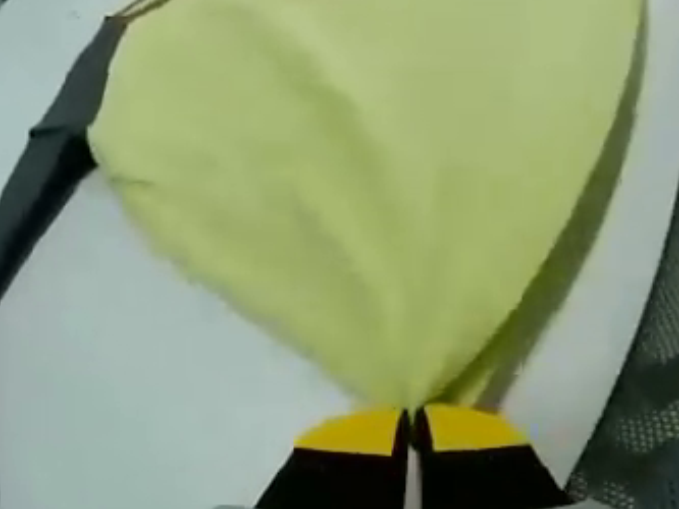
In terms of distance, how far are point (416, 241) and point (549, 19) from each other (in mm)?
173

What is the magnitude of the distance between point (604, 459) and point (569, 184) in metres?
0.118

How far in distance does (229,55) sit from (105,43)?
17.0 centimetres

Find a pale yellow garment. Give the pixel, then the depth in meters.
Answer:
(382, 151), 0.191 meters

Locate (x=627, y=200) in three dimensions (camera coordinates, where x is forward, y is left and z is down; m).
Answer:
(0.162, -0.128, -0.022)

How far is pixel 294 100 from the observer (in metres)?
0.224

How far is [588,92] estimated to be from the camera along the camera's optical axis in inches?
7.29

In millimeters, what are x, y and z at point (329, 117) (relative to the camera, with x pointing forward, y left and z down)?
(211, 6, -69)

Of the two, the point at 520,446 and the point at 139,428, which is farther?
the point at 139,428

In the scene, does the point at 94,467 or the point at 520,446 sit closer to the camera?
the point at 520,446

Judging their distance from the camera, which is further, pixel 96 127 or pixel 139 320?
pixel 96 127

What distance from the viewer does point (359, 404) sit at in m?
0.155

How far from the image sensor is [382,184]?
185 mm

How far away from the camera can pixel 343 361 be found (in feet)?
0.531

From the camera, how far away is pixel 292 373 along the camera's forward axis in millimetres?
167

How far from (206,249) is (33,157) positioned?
0.700 ft

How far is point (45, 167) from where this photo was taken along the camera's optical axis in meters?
0.265

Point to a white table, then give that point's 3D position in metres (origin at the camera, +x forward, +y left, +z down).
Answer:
(168,396), at (0.175, 0.077, 0.063)

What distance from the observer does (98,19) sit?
1.200 feet

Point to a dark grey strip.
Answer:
(15, 253)
